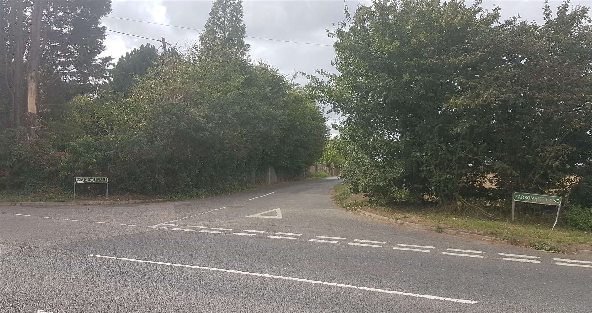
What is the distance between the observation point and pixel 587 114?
994 centimetres

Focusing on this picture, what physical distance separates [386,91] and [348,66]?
2.36 metres

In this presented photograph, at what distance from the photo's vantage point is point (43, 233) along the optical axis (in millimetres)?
8656

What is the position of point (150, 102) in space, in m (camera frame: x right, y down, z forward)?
(-6.99, -2.60, 17.56)

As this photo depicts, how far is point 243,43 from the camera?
127 feet

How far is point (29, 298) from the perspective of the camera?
4.37m

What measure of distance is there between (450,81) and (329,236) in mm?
6143

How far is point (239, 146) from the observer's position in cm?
2227

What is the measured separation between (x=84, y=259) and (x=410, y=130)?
10127mm

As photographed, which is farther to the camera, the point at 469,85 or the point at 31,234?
the point at 469,85

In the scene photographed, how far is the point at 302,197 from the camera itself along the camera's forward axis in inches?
745

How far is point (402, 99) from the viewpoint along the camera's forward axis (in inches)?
452

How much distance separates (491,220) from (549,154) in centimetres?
242

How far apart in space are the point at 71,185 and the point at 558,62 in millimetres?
19357

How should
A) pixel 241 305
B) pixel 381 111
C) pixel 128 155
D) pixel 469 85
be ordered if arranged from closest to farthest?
pixel 241 305, pixel 469 85, pixel 381 111, pixel 128 155

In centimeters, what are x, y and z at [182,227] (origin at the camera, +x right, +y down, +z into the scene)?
(-304, 191, 979)

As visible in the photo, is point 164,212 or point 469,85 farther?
point 164,212

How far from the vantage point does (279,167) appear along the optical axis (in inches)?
1422

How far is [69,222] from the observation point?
1063 centimetres

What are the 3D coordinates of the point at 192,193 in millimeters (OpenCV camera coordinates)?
(-5464, 1924, 19266)

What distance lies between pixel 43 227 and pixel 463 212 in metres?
12.1

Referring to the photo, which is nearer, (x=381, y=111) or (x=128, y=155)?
(x=381, y=111)

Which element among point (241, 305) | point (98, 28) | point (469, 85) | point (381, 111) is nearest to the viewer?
point (241, 305)
